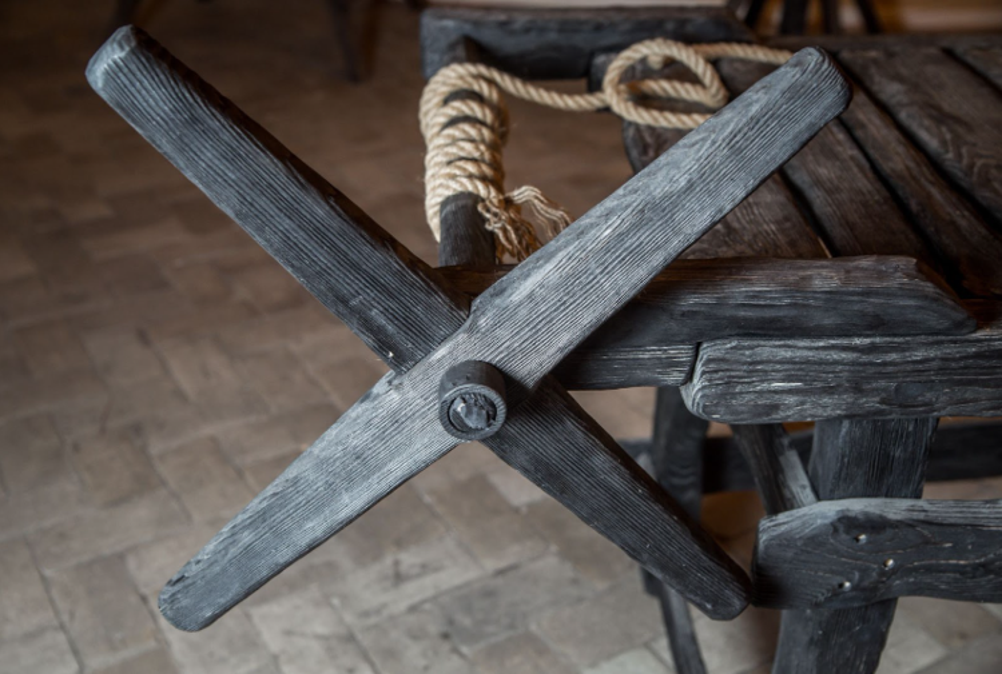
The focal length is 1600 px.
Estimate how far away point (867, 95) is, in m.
1.870
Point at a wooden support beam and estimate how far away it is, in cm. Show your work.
Pixel: (771, 300)
Edge pixels: (454, 284), (955, 300)
Apparent size = √((955 − 454)² + (300 − 284)²) = 501 px
Actual size ≈ 42.0 cm
Distance from the camera = focal length × actual size / apparent size = 1600 × 42.0 / 501 = 134.1 cm
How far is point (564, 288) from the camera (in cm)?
128.3
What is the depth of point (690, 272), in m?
1.344
